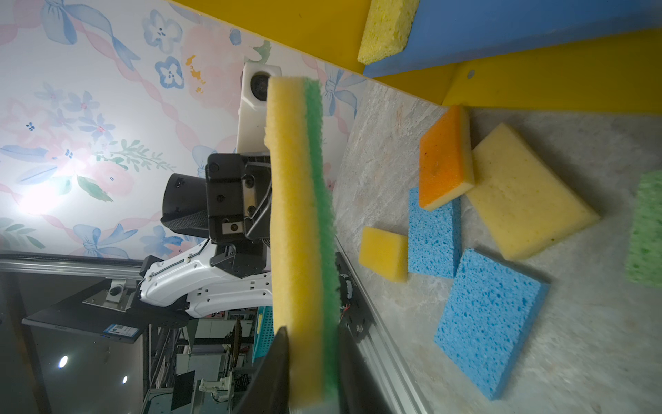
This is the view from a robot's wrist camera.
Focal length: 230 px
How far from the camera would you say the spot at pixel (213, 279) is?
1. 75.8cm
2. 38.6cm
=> 2.
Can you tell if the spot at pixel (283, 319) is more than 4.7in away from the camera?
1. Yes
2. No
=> 2.
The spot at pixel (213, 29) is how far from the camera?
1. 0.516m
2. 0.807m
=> 1.
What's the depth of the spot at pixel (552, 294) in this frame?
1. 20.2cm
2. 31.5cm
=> 1.
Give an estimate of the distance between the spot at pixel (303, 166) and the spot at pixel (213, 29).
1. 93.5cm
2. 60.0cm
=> 2.
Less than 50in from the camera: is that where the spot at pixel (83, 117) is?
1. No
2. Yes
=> 2.
